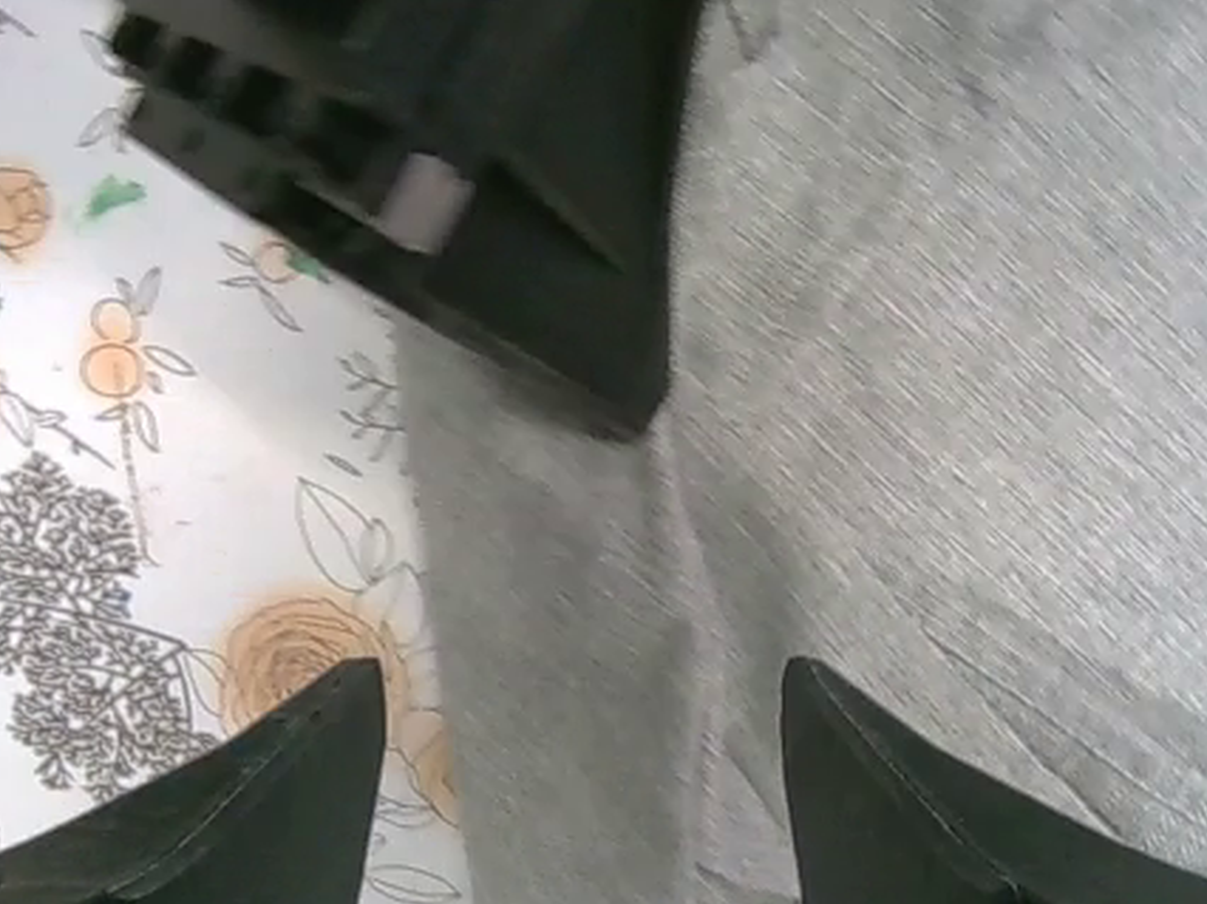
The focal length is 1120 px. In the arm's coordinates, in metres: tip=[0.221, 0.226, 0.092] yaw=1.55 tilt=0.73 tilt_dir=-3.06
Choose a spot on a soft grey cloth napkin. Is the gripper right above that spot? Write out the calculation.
Soft grey cloth napkin: pixel (1078, 423)
Spot straight below the gripper: (621, 582)
Gap right in the image ~ 0.088 m
Gap up in the image ~ 0.032 m
Image right, in the arm's axes = (cos(yaw), sin(yaw)) = (cos(1.55), sin(1.55)) = (0.021, 1.000)
Image up, in the arm's axes = (-sin(yaw), cos(yaw)) = (-1.000, 0.021)
Move = gap right * image right + gap up * image up = 0.088 * (0.021, 1.000) + 0.032 * (-1.000, 0.021) = (-0.030, 0.089) m
New position = tip + move = (0.221, 0.226) + (-0.030, 0.089) = (0.191, 0.315) m
Distance to move = sqrt((-0.030)**2 + 0.089**2) = 0.094 m
Lined up (within 0.02 m)? 0.094 >= 0.02, so no
